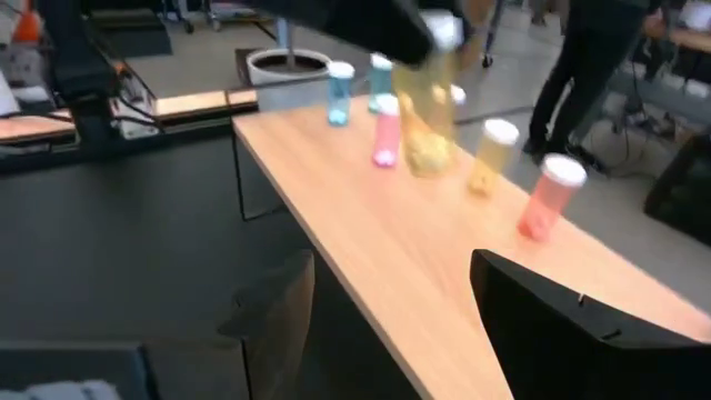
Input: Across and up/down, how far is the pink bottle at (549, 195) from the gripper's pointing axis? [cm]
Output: Right 12.8 cm and down 3.0 cm
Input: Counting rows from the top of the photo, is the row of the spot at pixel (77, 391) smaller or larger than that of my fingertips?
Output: Larger
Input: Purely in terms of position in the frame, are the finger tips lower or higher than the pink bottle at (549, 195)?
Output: Lower
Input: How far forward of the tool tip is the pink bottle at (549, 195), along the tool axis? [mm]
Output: 147 mm
